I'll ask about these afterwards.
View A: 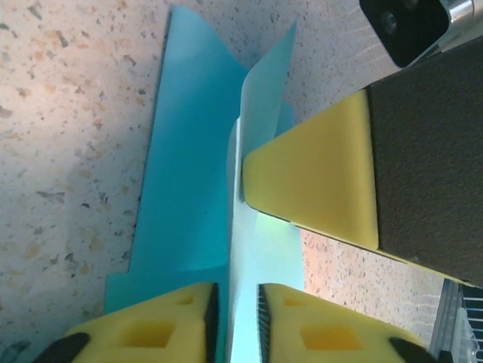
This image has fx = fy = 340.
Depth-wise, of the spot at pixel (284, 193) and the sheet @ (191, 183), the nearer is the spot at pixel (284, 193).
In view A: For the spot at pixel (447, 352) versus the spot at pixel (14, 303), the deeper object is the spot at pixel (447, 352).
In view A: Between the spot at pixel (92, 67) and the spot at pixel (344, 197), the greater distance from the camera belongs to the spot at pixel (92, 67).
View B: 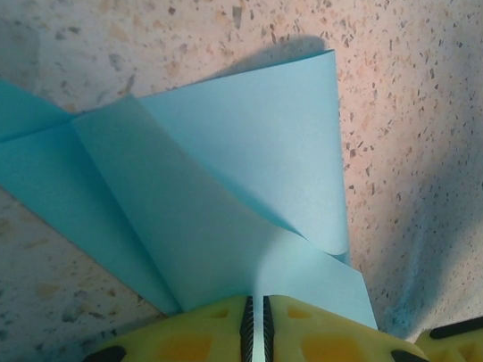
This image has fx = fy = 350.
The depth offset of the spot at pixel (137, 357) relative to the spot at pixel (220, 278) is -2.4cm.
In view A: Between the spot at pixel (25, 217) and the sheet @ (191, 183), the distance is 5.6cm.
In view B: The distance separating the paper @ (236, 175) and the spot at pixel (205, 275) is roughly 2.4cm.
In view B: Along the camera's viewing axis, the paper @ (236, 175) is 8.2cm out.
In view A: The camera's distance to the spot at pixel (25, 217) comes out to 7.9cm.
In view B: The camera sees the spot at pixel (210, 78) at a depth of 7.4cm.
